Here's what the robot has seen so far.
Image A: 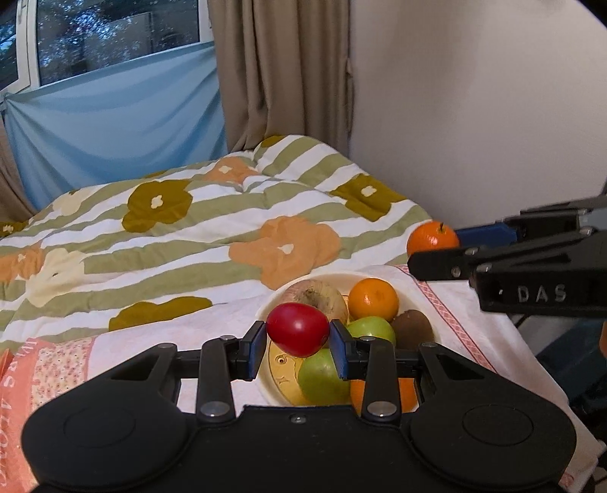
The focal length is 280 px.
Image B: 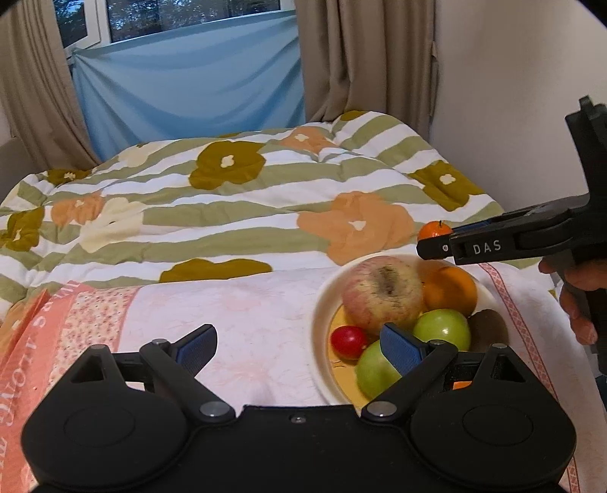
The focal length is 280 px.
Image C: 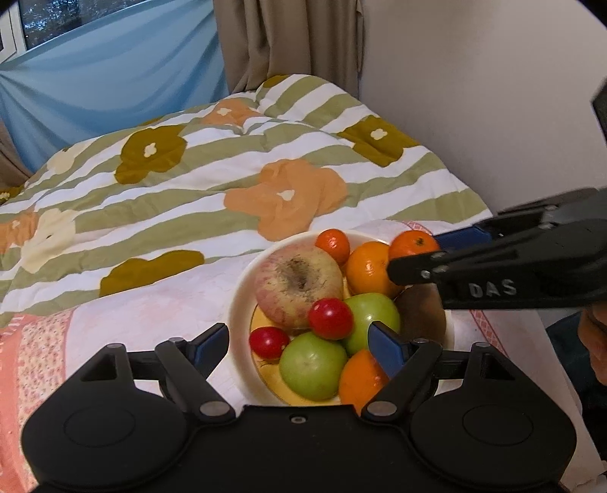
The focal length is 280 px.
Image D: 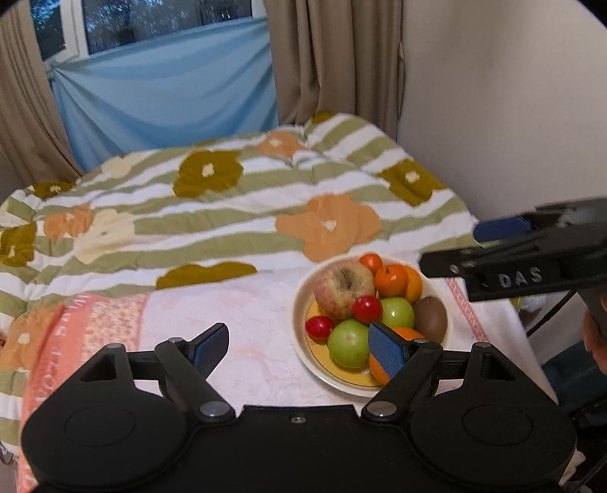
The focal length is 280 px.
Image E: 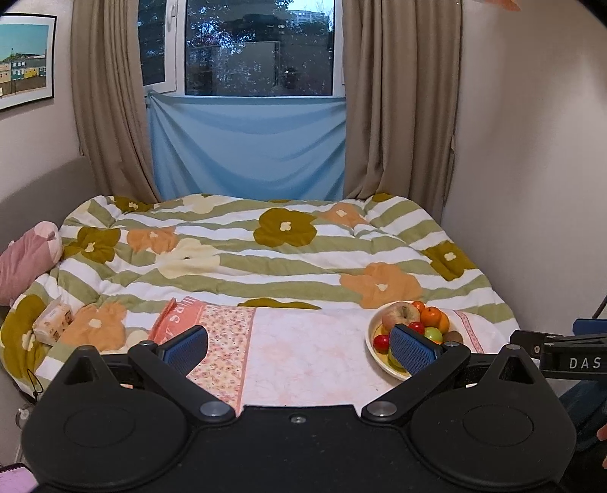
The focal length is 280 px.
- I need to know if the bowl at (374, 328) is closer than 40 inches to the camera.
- yes
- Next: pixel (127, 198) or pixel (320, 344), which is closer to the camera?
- pixel (320, 344)
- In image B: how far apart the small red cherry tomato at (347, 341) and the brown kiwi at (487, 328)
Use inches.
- about 5.1 inches
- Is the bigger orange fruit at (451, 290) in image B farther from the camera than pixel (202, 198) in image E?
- no
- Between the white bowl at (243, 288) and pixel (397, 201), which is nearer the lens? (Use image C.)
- the white bowl at (243, 288)
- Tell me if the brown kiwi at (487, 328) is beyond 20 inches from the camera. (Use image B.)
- no
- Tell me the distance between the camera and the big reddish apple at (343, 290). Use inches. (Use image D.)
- about 12.1 inches
